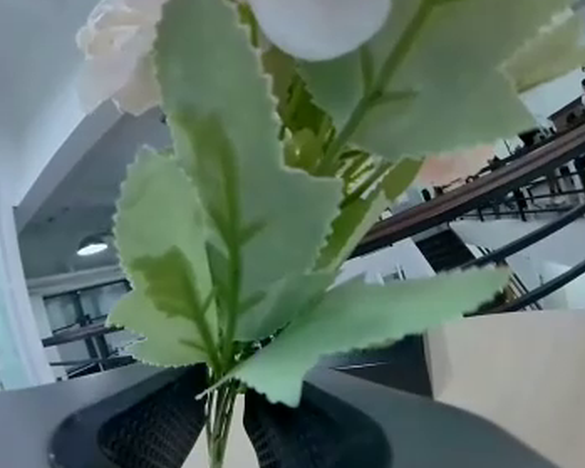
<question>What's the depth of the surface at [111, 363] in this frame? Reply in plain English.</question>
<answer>Estimated at 120.2 cm.</answer>
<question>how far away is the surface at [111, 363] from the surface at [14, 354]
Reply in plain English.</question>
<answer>About 99.7 cm, straight-line.</answer>
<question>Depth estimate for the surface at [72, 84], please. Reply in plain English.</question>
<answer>Estimated at 110.3 cm.</answer>
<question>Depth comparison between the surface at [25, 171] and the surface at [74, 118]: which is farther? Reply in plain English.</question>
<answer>The surface at [25, 171], it's more distant.</answer>
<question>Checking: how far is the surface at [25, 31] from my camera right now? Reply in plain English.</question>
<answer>Approximately 93.2 cm.</answer>
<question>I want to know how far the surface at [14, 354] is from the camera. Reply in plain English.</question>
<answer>I'd say 109.9 cm.</answer>
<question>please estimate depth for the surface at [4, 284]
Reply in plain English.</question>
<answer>About 108.0 cm from the camera.</answer>
